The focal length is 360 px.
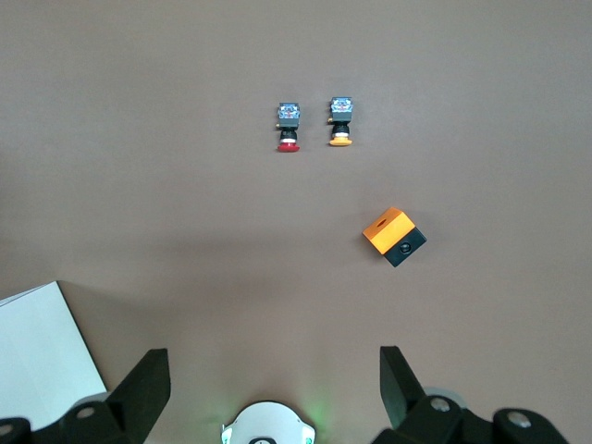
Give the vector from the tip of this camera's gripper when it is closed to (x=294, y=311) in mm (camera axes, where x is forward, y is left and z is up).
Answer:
(526, -4, -109)

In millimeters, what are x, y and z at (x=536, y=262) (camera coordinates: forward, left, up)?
(672, -452, -73)

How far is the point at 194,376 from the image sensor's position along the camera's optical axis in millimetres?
712

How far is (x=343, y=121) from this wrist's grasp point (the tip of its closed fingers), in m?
0.511

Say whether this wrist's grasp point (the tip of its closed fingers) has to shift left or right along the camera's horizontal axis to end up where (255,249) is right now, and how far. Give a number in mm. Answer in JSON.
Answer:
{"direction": "left", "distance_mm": 68}

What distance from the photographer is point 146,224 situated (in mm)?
662

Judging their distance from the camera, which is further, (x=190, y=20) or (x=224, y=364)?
(x=224, y=364)

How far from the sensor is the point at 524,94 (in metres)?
0.622

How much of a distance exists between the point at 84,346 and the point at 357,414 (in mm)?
559

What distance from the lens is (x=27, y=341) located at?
1.843 ft

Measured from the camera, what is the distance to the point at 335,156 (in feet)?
2.105

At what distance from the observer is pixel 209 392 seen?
2.358 ft

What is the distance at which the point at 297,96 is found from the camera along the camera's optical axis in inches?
24.59

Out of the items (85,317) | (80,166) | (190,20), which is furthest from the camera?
(85,317)

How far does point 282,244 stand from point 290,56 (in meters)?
0.331

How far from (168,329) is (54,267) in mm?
246

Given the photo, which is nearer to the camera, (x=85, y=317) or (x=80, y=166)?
(x=80, y=166)

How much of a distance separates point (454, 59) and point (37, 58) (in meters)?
0.722

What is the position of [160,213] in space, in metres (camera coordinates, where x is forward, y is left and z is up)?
(0.659, 0.254, 0.019)

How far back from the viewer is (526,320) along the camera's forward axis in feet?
2.268

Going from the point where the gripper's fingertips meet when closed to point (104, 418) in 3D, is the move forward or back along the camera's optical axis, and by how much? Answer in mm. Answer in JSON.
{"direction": "back", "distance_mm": 62}

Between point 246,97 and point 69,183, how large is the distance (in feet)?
1.180

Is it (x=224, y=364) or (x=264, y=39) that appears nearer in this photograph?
(x=264, y=39)

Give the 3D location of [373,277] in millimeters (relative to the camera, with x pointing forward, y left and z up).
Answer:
(678, -142, -101)

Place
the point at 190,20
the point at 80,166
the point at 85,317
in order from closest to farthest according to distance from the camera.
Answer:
the point at 190,20, the point at 80,166, the point at 85,317

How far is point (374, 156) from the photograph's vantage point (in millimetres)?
641

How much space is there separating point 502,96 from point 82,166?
76.0 centimetres
